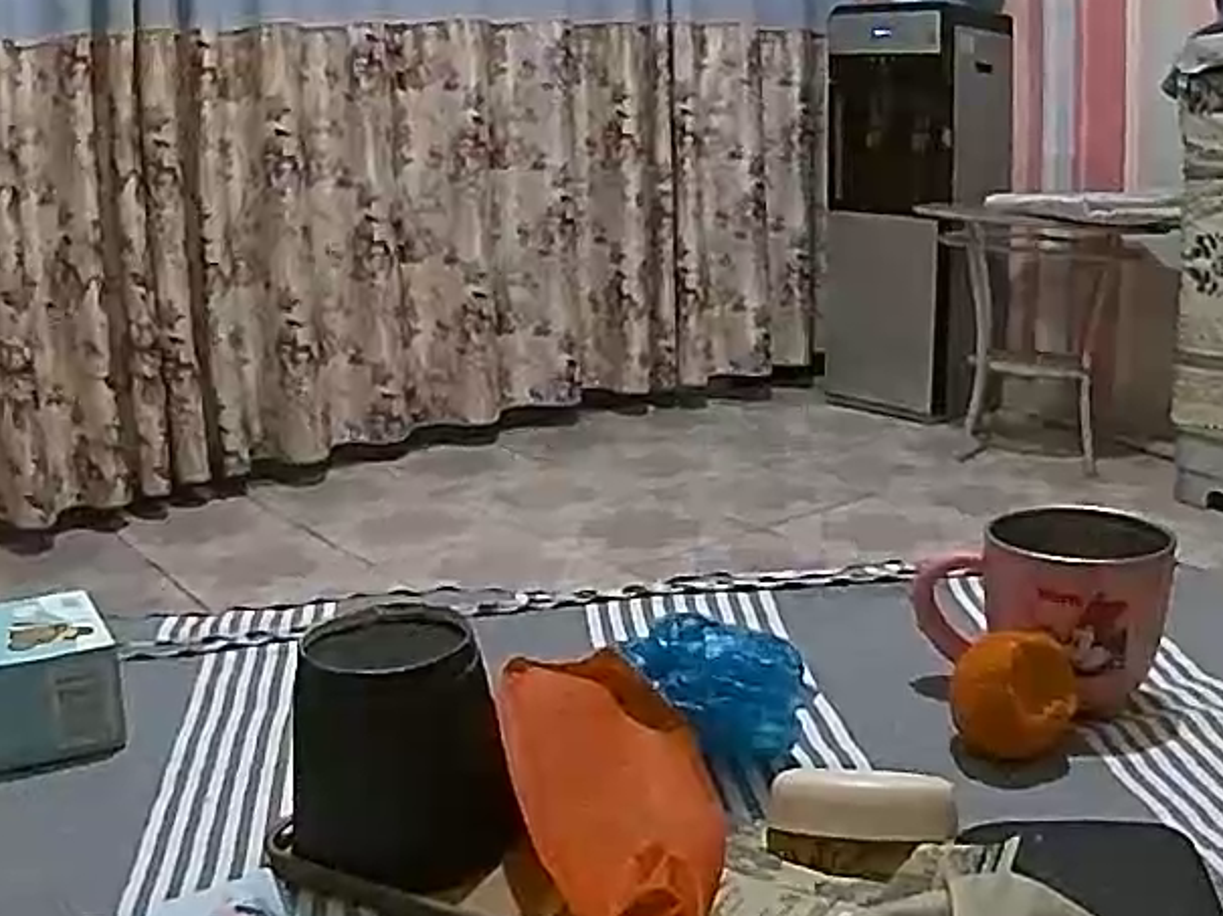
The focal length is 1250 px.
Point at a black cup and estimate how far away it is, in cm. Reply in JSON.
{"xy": [397, 745], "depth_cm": 36.5}
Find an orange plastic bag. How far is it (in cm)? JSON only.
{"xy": [615, 815], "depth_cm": 36.9}
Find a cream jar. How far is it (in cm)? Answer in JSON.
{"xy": [862, 815], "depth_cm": 36.7}
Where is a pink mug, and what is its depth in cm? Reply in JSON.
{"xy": [1070, 603], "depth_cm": 46.1}
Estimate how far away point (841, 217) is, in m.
3.069
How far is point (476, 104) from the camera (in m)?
2.606
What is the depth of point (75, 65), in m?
2.002
